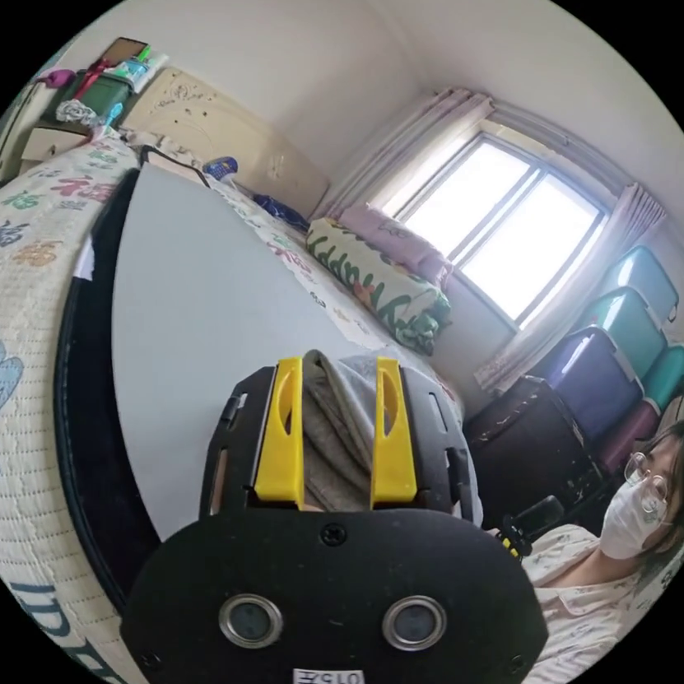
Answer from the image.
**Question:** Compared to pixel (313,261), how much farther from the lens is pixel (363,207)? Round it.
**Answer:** 27 cm

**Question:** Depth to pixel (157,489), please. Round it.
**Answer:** 11 cm

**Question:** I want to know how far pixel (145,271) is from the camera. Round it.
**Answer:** 26 cm

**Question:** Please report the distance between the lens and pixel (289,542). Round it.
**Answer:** 4 cm

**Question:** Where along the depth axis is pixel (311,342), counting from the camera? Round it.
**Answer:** 46 cm

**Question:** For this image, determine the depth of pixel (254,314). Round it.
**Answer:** 39 cm

